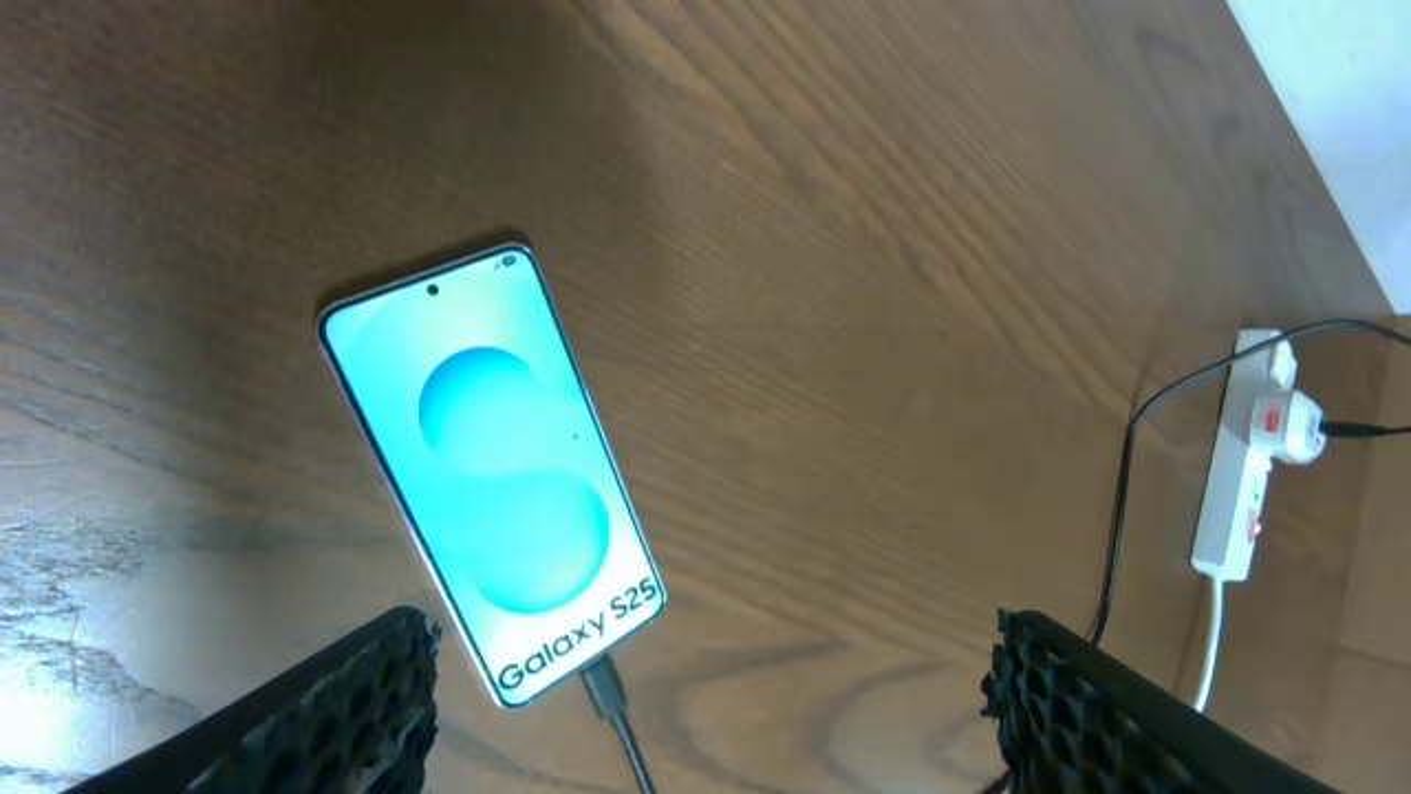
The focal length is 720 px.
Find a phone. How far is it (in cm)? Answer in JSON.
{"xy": [444, 342], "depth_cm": 22.0}
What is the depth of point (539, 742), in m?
0.256
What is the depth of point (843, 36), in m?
0.318
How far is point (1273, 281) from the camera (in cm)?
64.6
